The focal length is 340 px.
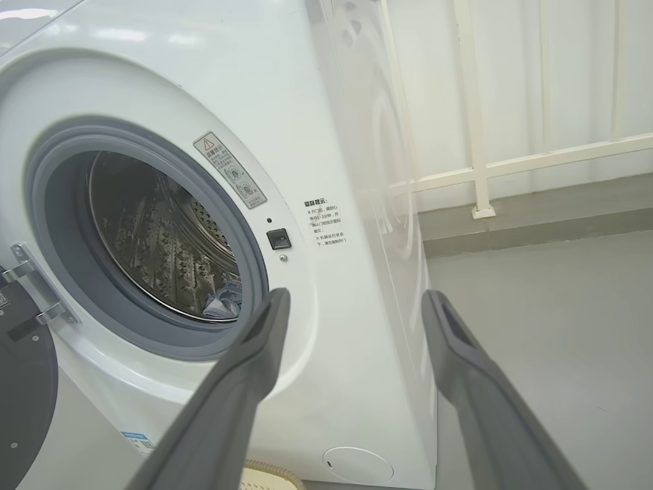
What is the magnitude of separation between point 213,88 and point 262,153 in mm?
64

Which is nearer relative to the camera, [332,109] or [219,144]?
[332,109]

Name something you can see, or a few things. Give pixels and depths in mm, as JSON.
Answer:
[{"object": "white railing", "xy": [476, 170], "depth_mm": 1004}]

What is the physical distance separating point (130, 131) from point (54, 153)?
114mm

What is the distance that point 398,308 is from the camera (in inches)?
15.28

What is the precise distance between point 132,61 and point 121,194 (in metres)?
0.371

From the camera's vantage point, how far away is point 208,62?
0.270 metres

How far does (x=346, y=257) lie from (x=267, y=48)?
0.185 metres

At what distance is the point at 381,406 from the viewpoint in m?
0.394

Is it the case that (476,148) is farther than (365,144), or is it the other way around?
(476,148)

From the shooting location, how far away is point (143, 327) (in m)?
0.514

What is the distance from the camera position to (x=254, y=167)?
0.317 meters

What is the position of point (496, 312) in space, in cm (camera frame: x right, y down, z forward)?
(40.7, 16.4, 78.2)

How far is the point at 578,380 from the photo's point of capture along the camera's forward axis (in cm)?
56.1

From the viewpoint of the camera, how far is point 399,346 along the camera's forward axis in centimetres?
36.4

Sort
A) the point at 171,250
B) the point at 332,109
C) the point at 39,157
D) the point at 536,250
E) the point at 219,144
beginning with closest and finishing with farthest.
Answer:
the point at 332,109 → the point at 219,144 → the point at 39,157 → the point at 171,250 → the point at 536,250

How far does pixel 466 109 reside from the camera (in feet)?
3.116

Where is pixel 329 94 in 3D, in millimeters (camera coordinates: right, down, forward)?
(2, -119, 262)
